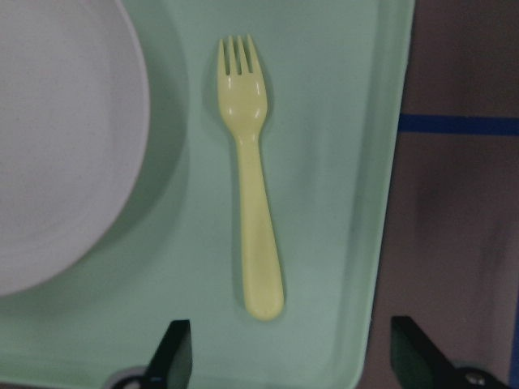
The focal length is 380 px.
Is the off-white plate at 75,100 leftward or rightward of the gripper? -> I'm going with left.
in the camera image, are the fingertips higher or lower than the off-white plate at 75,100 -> In the camera image, the fingertips appear lower than the off-white plate at 75,100.
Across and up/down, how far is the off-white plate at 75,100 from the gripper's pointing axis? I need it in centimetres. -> The gripper should go 11.7 centimetres to the left and 10.5 centimetres up.
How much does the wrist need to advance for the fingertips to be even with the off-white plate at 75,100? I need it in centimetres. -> Roughly 5.9 centimetres ahead of the tips.
